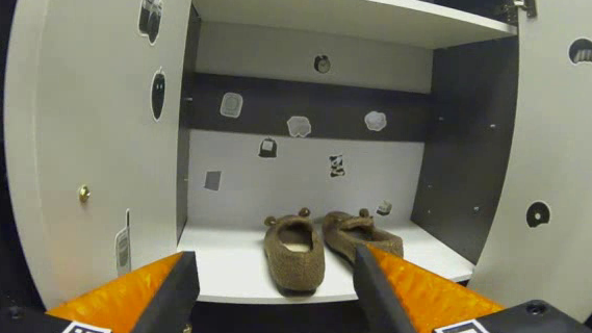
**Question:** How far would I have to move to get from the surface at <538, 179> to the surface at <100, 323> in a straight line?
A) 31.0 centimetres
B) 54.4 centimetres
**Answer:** B)

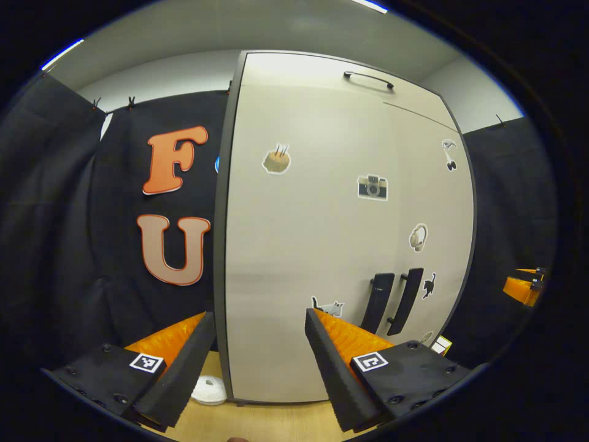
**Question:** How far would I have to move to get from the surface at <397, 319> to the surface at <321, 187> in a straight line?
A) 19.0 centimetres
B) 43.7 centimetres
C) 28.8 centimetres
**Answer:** C)

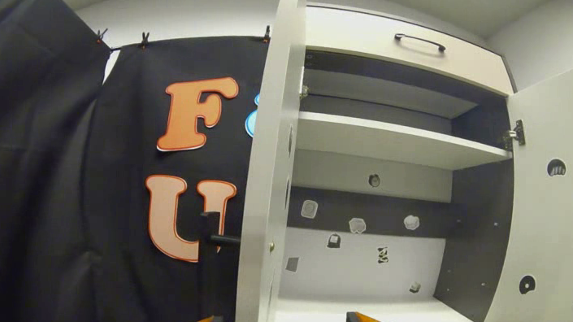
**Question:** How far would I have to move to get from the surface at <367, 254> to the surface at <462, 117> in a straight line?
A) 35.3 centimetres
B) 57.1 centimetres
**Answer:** B)

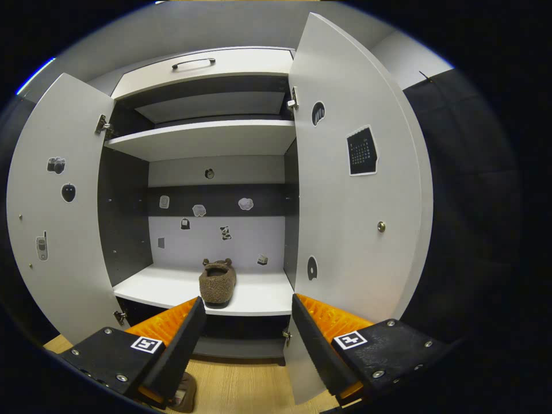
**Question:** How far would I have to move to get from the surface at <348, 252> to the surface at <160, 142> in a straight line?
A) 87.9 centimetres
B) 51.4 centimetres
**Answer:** B)

